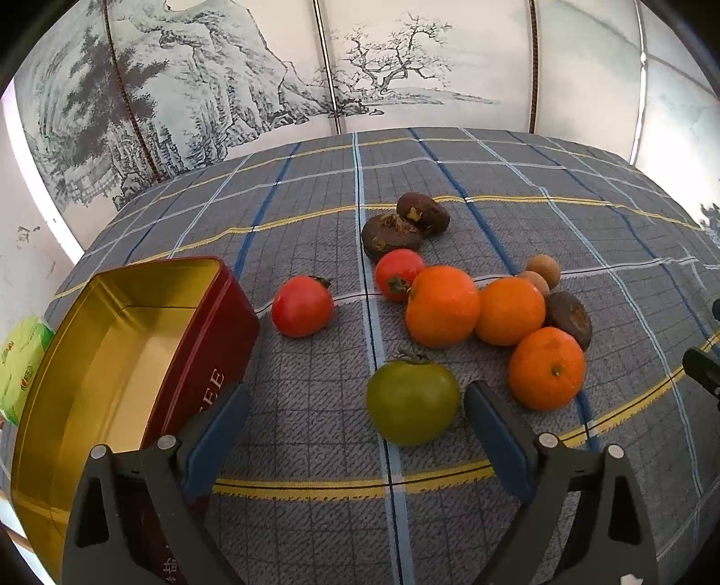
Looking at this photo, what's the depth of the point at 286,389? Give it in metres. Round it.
Around 0.14 metres
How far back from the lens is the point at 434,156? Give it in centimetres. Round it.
Around 33 centimetres
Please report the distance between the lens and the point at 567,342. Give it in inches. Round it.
Around 4 inches
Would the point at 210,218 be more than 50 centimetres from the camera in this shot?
No
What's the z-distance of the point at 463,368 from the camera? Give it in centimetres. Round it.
Around 13 centimetres
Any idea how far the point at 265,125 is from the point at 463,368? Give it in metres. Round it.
Around 0.66 metres
